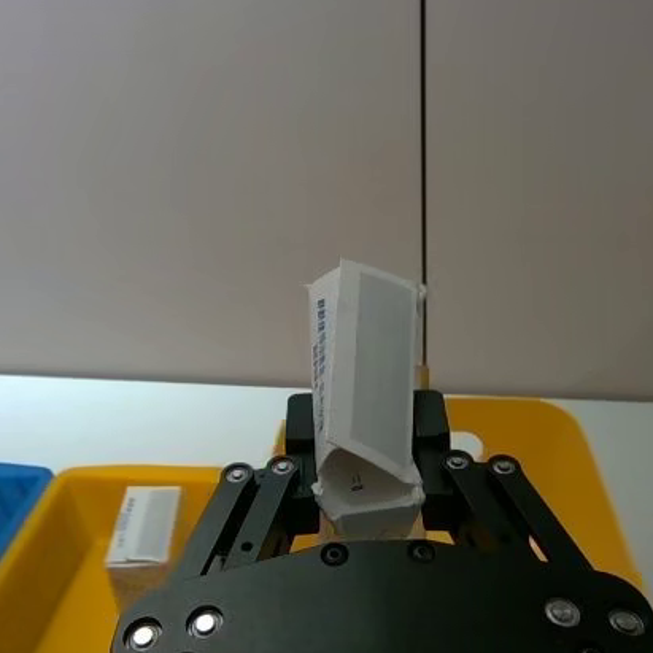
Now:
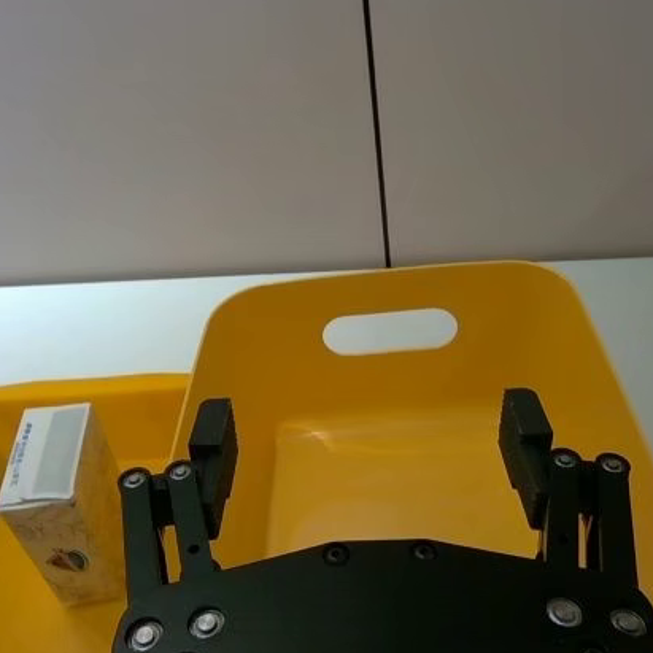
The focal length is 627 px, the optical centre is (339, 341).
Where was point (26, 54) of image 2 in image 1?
[149, 201]
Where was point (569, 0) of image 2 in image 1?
[585, 194]
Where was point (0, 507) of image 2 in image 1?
[108, 564]
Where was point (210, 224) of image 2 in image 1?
[275, 343]
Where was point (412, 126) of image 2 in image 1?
[453, 278]
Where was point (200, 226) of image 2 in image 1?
[267, 344]
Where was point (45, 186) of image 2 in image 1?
[142, 301]
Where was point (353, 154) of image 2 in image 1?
[403, 297]
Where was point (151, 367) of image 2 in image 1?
[214, 462]
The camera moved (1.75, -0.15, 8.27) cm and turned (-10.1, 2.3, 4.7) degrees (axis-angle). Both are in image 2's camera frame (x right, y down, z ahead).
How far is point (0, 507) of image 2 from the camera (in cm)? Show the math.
In image 1: (108, 564)
Lens distortion: small
Corrected for the turn = (108, 564) rotated by (10.1, -2.3, -4.7) degrees = (105, 466)
Disparity in x = 105 − 0 = 105 px
Pixels from centre = 105 − 339 = -234 px
Depth = (focal length × move right − pixels from centre × move ahead) ÷ disparity = (627 × 1.75 − (-234) × 8.27) ÷ 105 = (1097.25 − (-1935.18)) ÷ 105 = 3032.43 ÷ 105 = 28.9 cm
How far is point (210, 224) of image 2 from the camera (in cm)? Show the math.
In image 1: (275, 343)
Lens distortion: small
Corrected for the turn = (275, 343) rotated by (10.1, -2.3, -4.7) degrees = (244, 238)
Disparity in x = 244 − 210 = 34 px
Pixels from centre = 244 − 339 = -95 px
Depth = (focal length × move right − pixels from centre × move ahead) ÷ disparity = (627 × 1.75 − (-95) × 8.27) ÷ 34 = (1097.25 − (-785.65)) ÷ 34 = 1882.9 ÷ 34 = 55.4 cm
